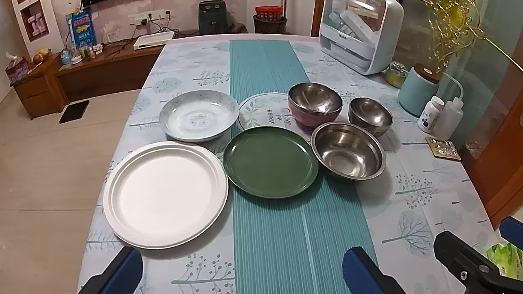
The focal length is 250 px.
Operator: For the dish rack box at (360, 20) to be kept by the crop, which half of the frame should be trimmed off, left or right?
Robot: left
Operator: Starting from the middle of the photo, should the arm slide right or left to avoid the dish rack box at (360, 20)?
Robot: left
